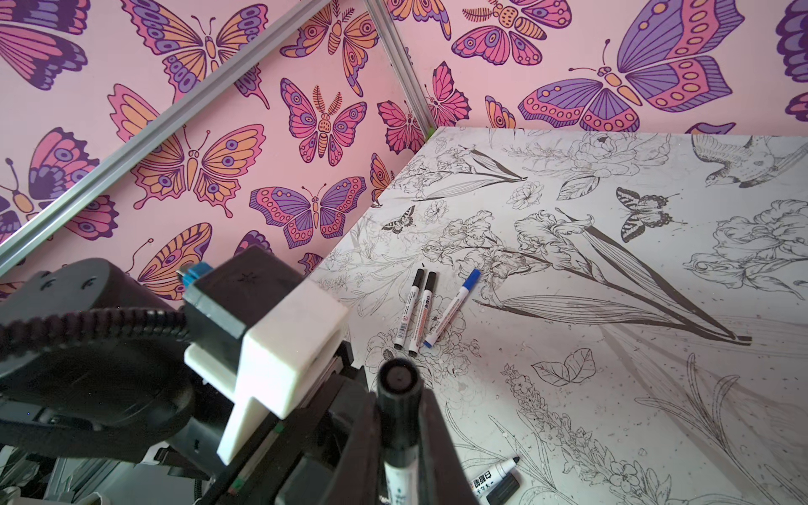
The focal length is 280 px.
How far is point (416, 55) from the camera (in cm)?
71.3
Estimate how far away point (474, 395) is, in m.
0.36
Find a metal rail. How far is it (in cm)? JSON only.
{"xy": [172, 114], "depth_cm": 49.9}
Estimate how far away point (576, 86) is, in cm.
50.2
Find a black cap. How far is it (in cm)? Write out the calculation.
Location: (400, 388)
Edges: (398, 449), (400, 358)
Span in the image = √((400 - 398)² + (449 - 358)²) = 91 px
Physical span ≈ 2.7 cm
Depth = focal length × physical span / span in the image = 280 × 2.7 / 91 = 8.3 cm
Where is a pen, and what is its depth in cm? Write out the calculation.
Location: (469, 283)
Edges: (426, 346), (478, 271)
Span in the image = √((478 - 426)² + (346 - 271)²) = 91 px
Physical span ≈ 13.6 cm
Depth = focal length × physical span / span in the image = 280 × 13.6 / 91 = 41.8 cm
